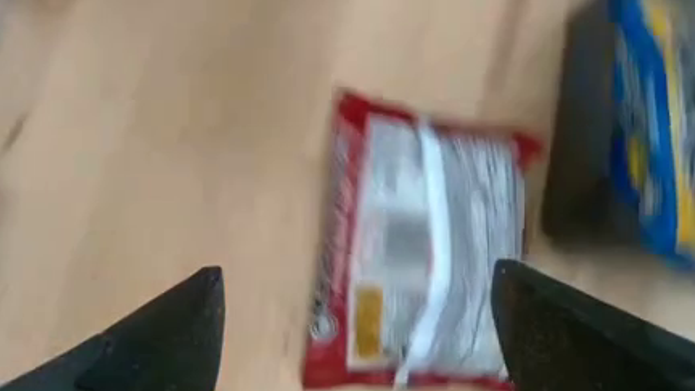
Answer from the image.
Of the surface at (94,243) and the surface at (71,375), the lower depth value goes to the surface at (71,375).
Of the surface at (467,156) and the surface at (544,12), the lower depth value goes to the surface at (467,156).
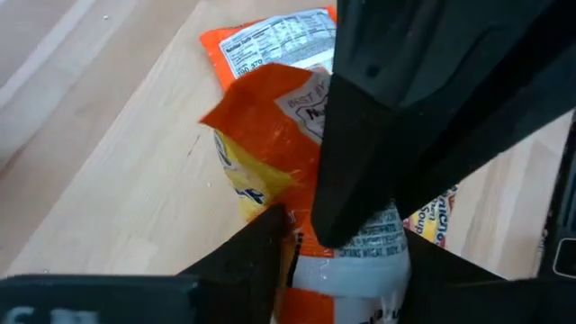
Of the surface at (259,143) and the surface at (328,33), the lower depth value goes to the surface at (259,143).
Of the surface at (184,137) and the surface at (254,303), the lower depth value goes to the surface at (254,303).
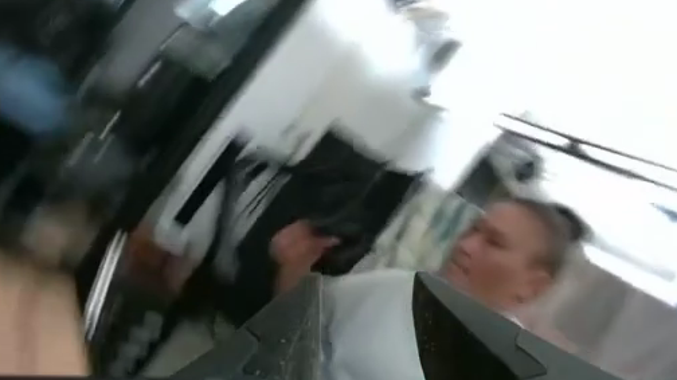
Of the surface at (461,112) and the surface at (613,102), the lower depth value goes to the surface at (613,102).
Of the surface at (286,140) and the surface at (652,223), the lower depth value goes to the surface at (652,223).
